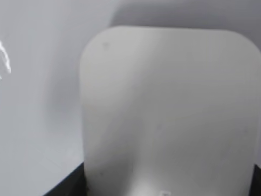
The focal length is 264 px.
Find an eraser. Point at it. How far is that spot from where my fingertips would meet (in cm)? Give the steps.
Where the fingertips would meet: at (164, 175), depth ≈ 12.1 cm
Eraser: at (171, 135), depth ≈ 9.8 cm
Forward = object depth − fingertip depth = 9.8 − 12.1 = -2.3 cm
Right of the fingertips ≈ 0.3 cm
Down from the fingertips ≈ -2.0 cm
Straight-line distance = √(forward² + right² + down²) = √((-2.3)² + 0.3² + (-2.0)²) = 3.1 cm
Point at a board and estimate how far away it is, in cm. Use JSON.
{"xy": [36, 108], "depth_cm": 13.9}
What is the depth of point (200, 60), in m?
0.092
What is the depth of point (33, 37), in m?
0.124
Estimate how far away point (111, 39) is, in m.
0.090
